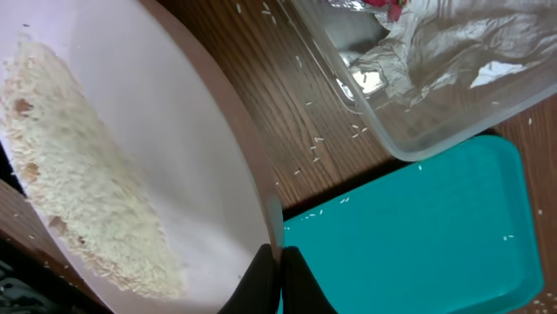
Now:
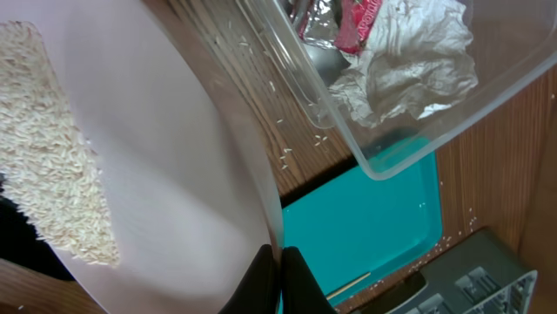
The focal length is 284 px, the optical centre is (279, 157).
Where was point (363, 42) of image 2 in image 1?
[402, 1]
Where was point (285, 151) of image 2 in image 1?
[315, 140]
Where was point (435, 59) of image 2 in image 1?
[504, 15]
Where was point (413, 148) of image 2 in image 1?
[462, 124]
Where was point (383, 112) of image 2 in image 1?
[426, 84]
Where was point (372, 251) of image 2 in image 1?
[433, 289]
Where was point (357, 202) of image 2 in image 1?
[410, 218]
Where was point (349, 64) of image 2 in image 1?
[387, 32]
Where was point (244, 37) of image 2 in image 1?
[266, 5]
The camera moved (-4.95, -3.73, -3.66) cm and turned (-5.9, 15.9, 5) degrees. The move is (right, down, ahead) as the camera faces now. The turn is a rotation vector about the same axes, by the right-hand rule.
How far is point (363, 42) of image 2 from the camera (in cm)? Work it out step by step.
Same point in image 1: (402, 1)
Lens distortion: small
Corrected for the turn = (402, 1) rotated by (5.9, -15.9, -5) degrees = (307, -33)
Shift in y = -33 − 42 = -75 px
Pixels from centre = -33 − 157 = -190 px
Depth = (focal length × move down − pixels from centre × move ahead) / shift = (284 × (-3.73) − (-190) × (-3.66)) / (-75) = (-1059.32 − 695.4) / (-75) = -1754.72 / (-75) = 23.4 cm
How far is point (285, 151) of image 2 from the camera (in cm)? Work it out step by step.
Same point in image 1: (315, 140)
Lens distortion: small
Corrected for the turn = (315, 140) rotated by (5.9, -15.9, -5) degrees = (233, 110)
Shift in x = 233 − 285 = -52 px
Pixels from centre = 233 − 279 = -46 px
Depth = (focal length × move right − pixels from centre × move ahead) / shift = (284 × (-4.95) − (-46) × (-3.66)) / (-52) = (-1405.8 − 168.36) / (-52) = -1574.16 / (-52) = 30.3 cm
